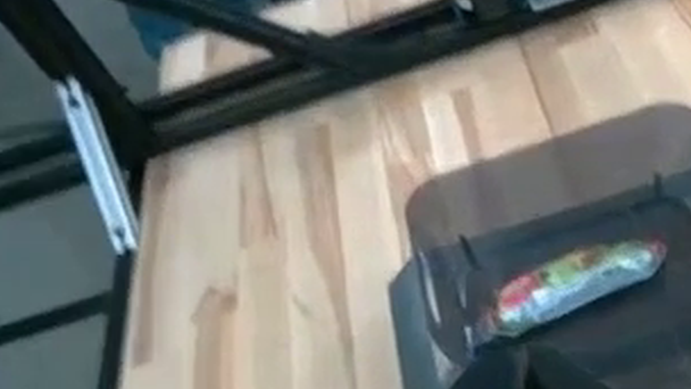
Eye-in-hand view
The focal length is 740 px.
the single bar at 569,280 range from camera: 46 cm.
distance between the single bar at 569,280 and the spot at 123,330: 36 cm.
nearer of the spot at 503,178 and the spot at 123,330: The spot at 503,178.
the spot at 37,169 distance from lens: 81 cm.
